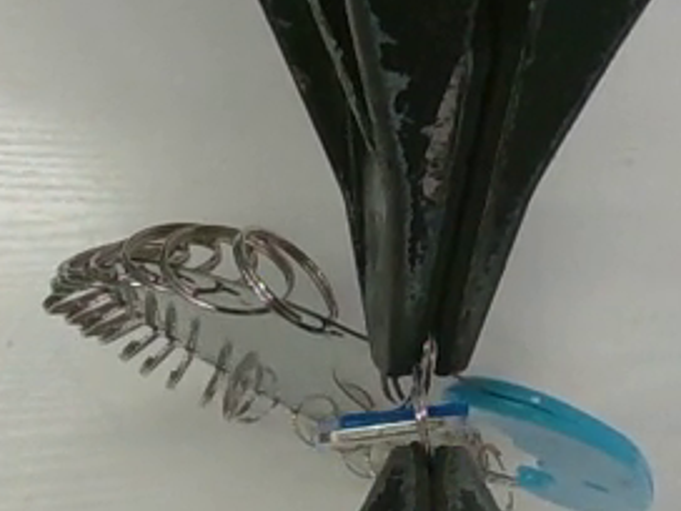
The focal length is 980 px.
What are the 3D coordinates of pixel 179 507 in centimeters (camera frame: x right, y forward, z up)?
(-4.8, 29.6, -7.6)

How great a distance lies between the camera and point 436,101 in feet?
0.371

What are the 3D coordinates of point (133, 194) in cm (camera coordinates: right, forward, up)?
(-6.2, 31.0, 1.8)

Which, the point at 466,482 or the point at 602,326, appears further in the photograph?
the point at 602,326

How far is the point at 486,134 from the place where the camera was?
11.9 centimetres

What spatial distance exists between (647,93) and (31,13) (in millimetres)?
212

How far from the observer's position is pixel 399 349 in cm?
14.4

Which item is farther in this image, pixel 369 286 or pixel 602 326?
pixel 602 326

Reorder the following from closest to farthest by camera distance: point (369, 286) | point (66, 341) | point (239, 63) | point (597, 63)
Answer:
point (597, 63), point (369, 286), point (66, 341), point (239, 63)

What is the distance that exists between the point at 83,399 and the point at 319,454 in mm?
73

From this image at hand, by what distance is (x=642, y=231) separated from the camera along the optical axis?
351 millimetres

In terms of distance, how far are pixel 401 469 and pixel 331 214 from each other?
0.657 ft

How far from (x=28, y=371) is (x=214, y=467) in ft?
0.199

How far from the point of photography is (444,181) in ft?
0.401

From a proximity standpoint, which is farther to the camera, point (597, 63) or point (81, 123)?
point (81, 123)

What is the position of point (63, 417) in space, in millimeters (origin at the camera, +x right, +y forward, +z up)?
(-81, 293, -48)

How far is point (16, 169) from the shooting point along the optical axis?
0.303 meters

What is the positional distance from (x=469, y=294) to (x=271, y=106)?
19.9 cm

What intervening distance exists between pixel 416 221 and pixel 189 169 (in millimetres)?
198

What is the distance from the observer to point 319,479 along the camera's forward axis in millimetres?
307

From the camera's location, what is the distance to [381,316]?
0.470ft

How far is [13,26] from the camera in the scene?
0.311m

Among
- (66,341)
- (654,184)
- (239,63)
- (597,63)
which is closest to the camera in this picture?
(597,63)
